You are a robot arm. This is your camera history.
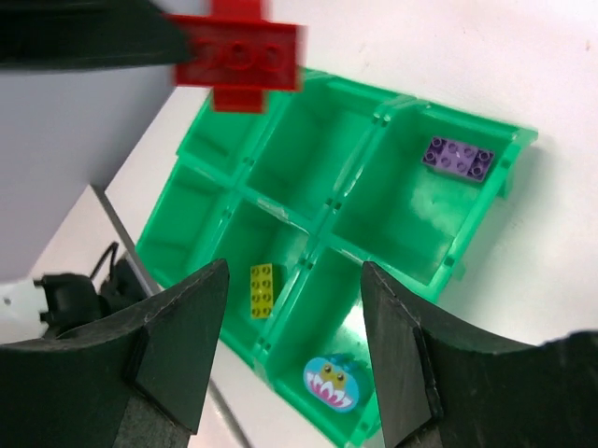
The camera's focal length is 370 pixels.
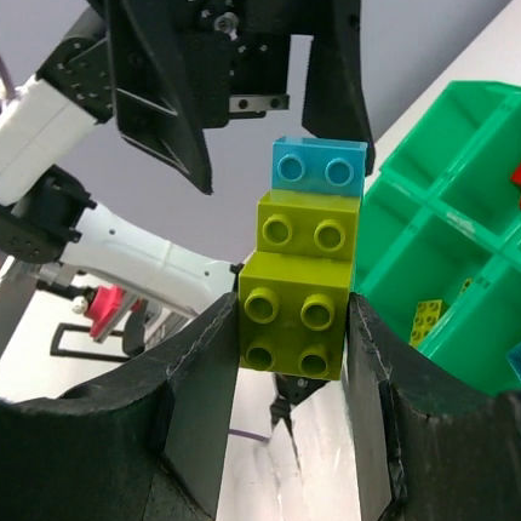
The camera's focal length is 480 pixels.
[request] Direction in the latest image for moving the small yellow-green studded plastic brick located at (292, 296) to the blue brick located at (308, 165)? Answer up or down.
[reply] Up
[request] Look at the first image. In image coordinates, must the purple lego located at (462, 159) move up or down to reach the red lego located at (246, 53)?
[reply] Up
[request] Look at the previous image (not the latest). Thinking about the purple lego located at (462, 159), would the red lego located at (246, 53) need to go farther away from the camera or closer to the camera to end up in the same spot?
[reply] Farther
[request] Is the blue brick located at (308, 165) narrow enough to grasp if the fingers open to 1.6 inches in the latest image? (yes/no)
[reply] Yes
